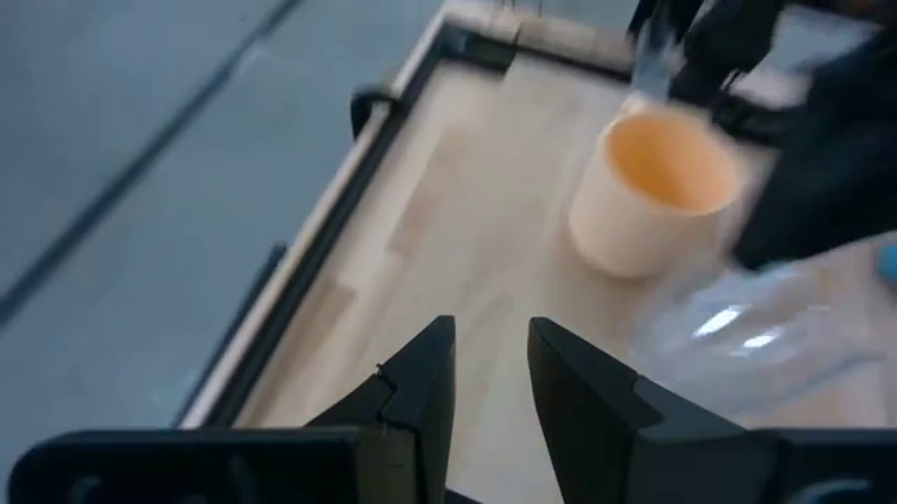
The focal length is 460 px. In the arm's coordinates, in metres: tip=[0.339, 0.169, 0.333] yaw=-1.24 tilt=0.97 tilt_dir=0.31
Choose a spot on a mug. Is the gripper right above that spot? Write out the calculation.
Mug: pixel (665, 175)
Going straight down, the gripper lands at: (460, 475)
Offset right in the picture: about 0.138 m
Offset up in the picture: about 0.177 m
Picture right, in the arm's axes = (cos(yaw), sin(yaw)) = (cos(-1.24), sin(-1.24)) = (0.325, -0.946)
Picture up, in the arm's axes = (-sin(yaw), cos(yaw)) = (0.946, 0.325)
Move = offset right * picture right + offset up * picture up = 0.138 * (0.325, -0.946) + 0.177 * (0.946, 0.325) = (0.212, -0.073) m
Target = tip + move = (0.339, 0.169) + (0.212, -0.073) = (0.551, 0.096) m
Distance to move = sqrt(0.212^2 + (-0.073)^2) = 0.224 m
Lined up (within 0.02 m)? 0.224 >= 0.02, so no
